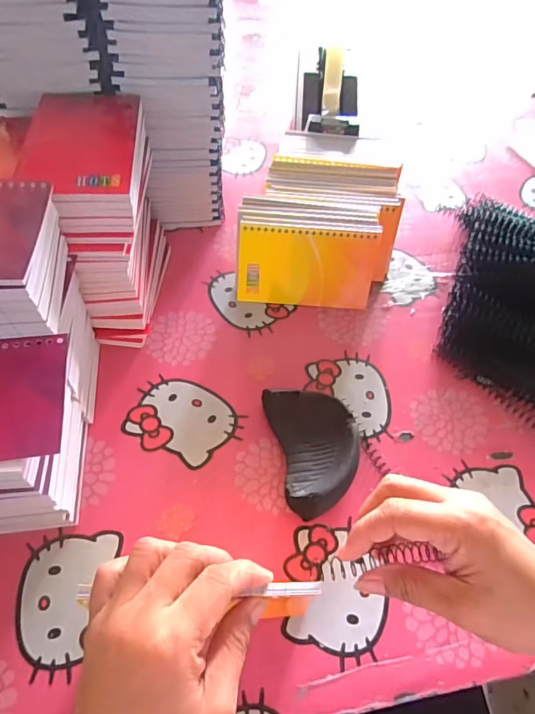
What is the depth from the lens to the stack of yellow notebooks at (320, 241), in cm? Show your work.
Opposite edges: (237, 225), (399, 225)
Real size parallel to the image plane ≈ 16.4 cm
Size in the image = 399 − 237 = 162 px
Focal length ≈ 440 px
Distance = focal length × real size / size in the image = 440 × 16.4 / 162 = 44.5 cm
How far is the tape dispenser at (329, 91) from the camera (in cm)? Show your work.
Opposite edges: (329, 46), (329, 134)
Real size parallel to the image plane ≈ 9.9 cm
Size in the image = 134 − 46 = 88 px
Distance = focal length × real size / size in the image = 440 × 9.9 / 88 = 49.5 cm
